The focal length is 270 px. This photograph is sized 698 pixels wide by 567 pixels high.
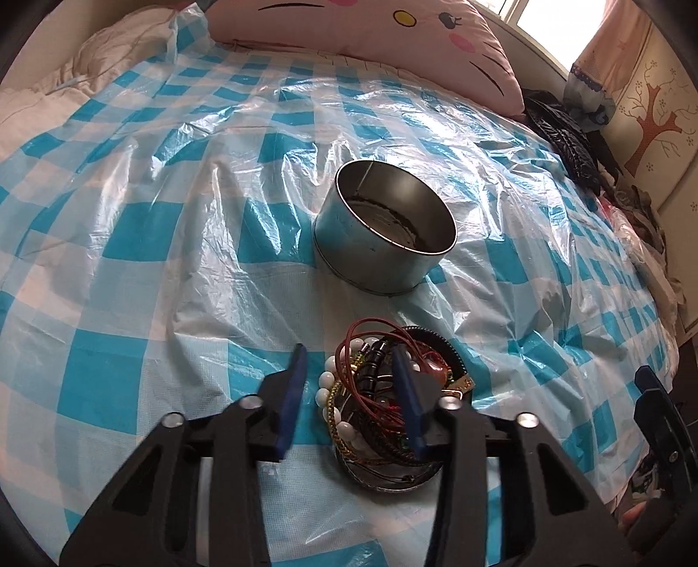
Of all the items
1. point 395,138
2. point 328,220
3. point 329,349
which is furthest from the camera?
point 395,138

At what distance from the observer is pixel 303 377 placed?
0.341 feet

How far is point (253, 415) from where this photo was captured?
7.1 centimetres

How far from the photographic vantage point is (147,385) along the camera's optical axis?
0.10 meters

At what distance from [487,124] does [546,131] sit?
1.175 ft

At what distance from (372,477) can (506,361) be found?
0.14 meters

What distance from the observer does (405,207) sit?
0.23 meters

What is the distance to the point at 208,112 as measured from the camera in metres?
0.26

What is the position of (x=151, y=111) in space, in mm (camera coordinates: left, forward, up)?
(273, 240, 241)

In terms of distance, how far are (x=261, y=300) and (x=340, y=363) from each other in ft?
0.20

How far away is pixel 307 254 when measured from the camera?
0.18m

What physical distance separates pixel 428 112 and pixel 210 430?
627 millimetres

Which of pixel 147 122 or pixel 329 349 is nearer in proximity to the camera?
pixel 329 349

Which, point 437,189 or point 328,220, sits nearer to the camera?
point 328,220

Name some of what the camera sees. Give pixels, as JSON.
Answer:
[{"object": "empty round metal tin", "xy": [384, 227]}]

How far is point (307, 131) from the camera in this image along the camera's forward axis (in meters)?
0.28

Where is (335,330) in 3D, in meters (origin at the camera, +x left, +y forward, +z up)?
(0.007, 0.162, -0.028)

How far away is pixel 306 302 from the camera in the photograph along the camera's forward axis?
16.4 cm
